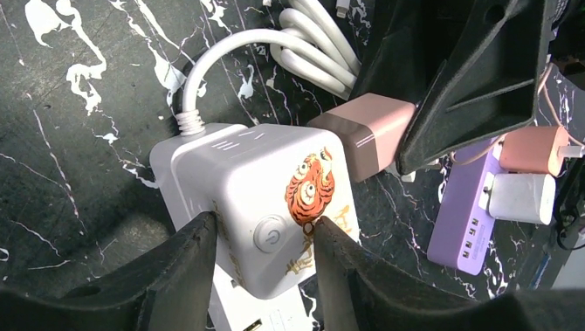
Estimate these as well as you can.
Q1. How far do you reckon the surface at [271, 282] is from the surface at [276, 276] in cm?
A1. 0.3 centimetres

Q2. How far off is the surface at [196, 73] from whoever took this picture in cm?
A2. 20.1 centimetres

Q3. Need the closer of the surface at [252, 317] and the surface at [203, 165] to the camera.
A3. the surface at [203, 165]

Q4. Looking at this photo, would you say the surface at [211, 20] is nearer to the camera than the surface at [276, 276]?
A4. no

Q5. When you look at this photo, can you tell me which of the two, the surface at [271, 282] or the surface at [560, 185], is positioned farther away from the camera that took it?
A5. the surface at [560, 185]

